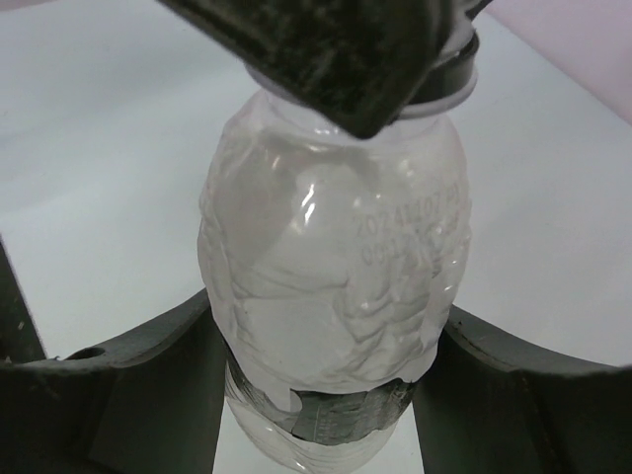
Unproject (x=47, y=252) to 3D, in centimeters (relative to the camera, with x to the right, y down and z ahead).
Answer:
(-24.0, 1.1, 33.6)

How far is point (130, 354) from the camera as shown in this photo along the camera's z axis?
0.075 meters

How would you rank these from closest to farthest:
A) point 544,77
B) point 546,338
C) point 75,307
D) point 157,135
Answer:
point 75,307
point 546,338
point 157,135
point 544,77

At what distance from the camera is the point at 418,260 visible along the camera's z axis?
0.070 metres

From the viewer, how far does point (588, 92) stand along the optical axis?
21.08 inches

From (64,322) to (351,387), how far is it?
0.315m

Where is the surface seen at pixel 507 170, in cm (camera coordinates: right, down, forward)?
(21.7, -8.0, 44.7)

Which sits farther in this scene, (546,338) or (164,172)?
(164,172)

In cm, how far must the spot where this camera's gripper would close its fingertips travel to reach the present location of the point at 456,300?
24.8

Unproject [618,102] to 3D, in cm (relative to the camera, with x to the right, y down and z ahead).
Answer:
(40.4, -18.6, 51.7)

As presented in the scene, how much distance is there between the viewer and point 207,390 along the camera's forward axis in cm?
10.8

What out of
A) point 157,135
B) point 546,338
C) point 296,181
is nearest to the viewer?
point 296,181

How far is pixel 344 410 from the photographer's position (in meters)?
0.089

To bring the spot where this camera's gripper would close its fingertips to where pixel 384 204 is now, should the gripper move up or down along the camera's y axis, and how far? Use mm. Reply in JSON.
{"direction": "up", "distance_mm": 23}

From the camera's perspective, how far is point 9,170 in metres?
0.371

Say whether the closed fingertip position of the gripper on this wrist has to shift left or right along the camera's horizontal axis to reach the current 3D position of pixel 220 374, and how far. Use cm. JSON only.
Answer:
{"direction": "left", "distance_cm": 3.0}

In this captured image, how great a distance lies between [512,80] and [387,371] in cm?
56.8

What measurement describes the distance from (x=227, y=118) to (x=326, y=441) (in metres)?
0.398

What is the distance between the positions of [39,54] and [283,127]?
1.766 feet

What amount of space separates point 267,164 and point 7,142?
0.450 m

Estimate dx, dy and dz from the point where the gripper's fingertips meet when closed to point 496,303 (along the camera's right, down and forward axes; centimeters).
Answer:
(16.7, 4.4, 21.2)

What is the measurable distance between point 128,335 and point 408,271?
2.56 inches

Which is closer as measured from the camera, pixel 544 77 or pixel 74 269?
pixel 74 269

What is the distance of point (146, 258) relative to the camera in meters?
0.344

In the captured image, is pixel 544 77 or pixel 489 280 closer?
pixel 489 280

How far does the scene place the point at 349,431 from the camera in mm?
97

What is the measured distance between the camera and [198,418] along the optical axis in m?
0.100
